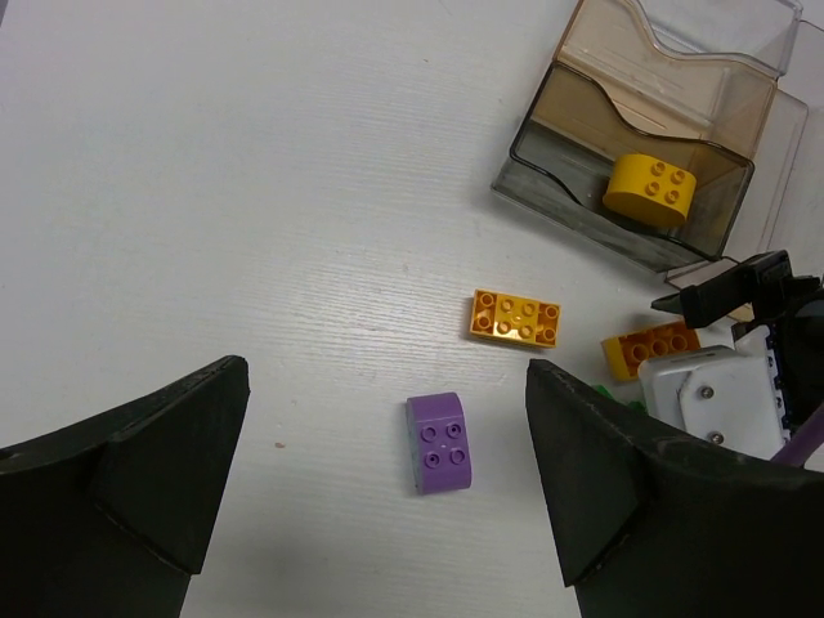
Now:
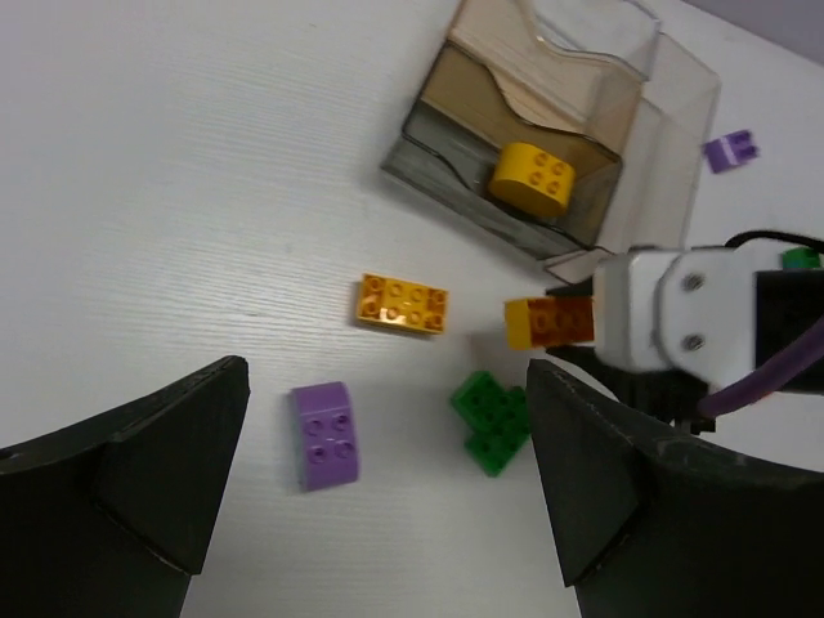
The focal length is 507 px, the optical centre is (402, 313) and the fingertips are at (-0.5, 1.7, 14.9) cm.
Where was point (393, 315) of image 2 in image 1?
[505, 330]
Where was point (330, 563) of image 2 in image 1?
[440, 565]
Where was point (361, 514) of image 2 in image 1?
[472, 519]
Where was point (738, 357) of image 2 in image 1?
out of view
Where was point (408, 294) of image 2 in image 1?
[519, 308]
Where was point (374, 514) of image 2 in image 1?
[485, 521]
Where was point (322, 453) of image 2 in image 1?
[436, 459]
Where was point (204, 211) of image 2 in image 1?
[330, 237]
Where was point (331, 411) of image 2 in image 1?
[445, 419]
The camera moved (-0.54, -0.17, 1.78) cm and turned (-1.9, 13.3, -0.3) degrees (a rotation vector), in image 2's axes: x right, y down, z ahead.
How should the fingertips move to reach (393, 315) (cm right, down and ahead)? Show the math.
Same point in image 1: (505, 330)
Lens distortion: small
Corrected for the turn = (505, 330) rotated by (1.9, -13.3, 0.3) degrees = (386, 313)
Parallax in x = 386 - 393 = -7 px, too small to triangulate
Estimated depth ≈ 34.3 cm
Right of the camera = (x - centre x) * depth / focal length = (393 - 402) * 34.3 / 507 = -0.6 cm
Down from the camera = (y - centre y) * depth / focal length = (315 - 313) * 34.3 / 507 = 0.1 cm
From the fingertips = (right, down, depth) - fingertips = (-0.6, 0.1, 34.3) - (-0.5, 1.7, 14.9) = (-0.1, -1.6, 19.4) cm
Between the fingers? no
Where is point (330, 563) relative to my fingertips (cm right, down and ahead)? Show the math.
Same point in image 1: (440, 565)
Lens distortion: small
Corrected for the turn = (440, 565) rotated by (1.9, -13.3, 0.3) degrees = (321, 547)
Parallax in y = 547 - 563 = -16 px
Pixels from centre = 547 - 313 = 234 px
Depth = (focal length * move down - pixels from centre * move ahead) / parallax = (507 * (-0.17) - 234 * 1.78) / (-16) = (-86.19 - 416.52) / (-16) = -502.71 / (-16) = 31.4 cm
Right of the camera = (x - centre x) * depth / focal length = (330 - 402) * 31.4 / 507 = -4.5 cm
Down from the camera = (y - centre y) * depth / focal length = (563 - 313) * 31.4 / 507 = 15.5 cm
From the fingertips = (right, down, depth) - fingertips = (-4.5, 15.5, 31.4) - (-0.5, 1.7, 14.9) = (-4.0, 13.8, 16.5) cm
Between the fingers? no
